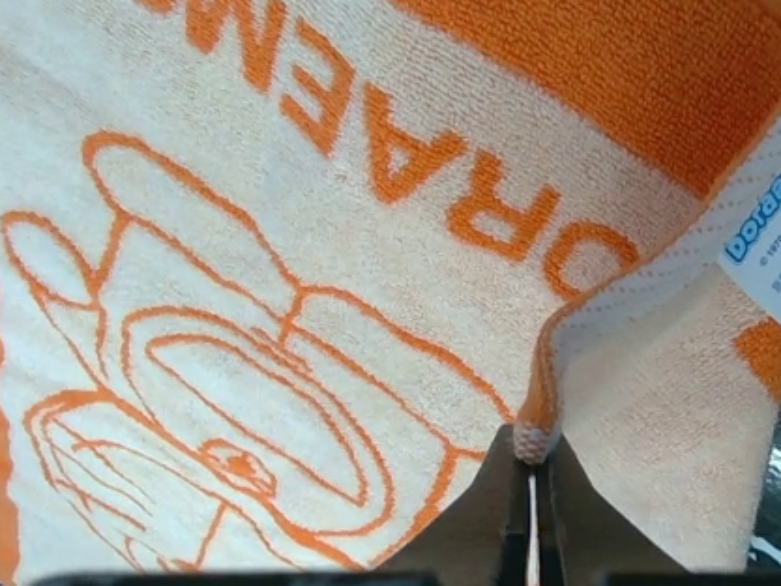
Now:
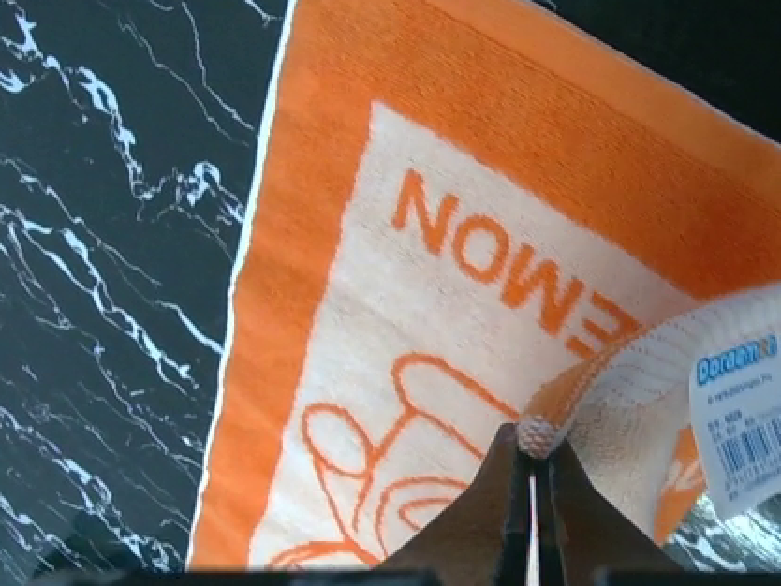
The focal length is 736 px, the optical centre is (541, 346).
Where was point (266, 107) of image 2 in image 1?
out of view
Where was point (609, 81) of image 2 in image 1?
out of view
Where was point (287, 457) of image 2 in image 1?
[2, 286]
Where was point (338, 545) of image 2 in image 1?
[92, 395]
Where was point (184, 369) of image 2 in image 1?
out of view
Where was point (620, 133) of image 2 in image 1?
out of view
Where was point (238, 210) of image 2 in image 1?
out of view
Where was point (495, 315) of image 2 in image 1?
[186, 66]
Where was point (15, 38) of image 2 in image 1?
out of view
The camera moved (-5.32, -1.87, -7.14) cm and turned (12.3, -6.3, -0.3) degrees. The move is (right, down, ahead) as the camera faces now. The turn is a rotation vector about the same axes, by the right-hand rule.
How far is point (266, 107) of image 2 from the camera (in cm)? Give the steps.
In image 1: out of view, so can't triangulate
Estimated depth ≈ 30.0 cm
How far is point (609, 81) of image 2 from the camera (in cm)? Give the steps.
In image 1: out of view, so can't triangulate
Estimated depth ≈ 22.5 cm
